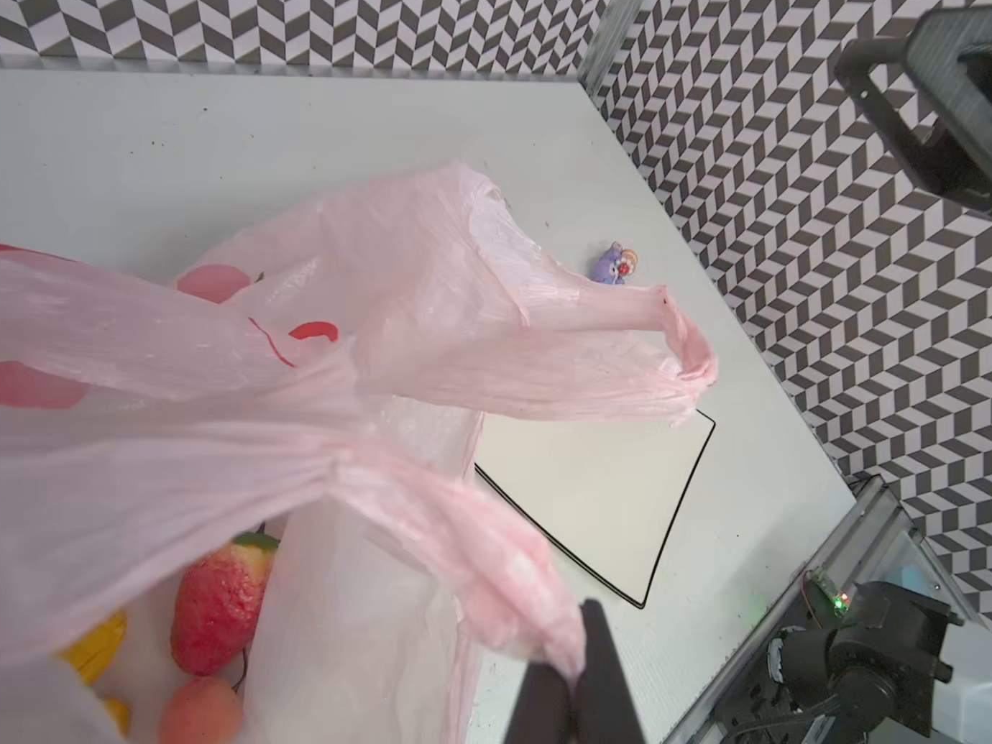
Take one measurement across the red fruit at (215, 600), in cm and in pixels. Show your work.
True size ≈ 4.6 cm
Edge pixels: (178, 591), (259, 612)
Size in the image = √((259 − 178)² + (612 − 591)²) = 84 px
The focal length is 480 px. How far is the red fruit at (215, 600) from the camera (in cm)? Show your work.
Depth = focal length × true size ÷ size in the image = 480 × 4.6 ÷ 84 = 26.3 cm
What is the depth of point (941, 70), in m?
0.170
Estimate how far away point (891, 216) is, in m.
0.560
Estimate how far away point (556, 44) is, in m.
0.723
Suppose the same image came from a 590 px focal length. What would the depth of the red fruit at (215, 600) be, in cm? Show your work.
Depth = focal length × true size ÷ size in the image = 590 × 4.6 ÷ 84 = 32.3 cm
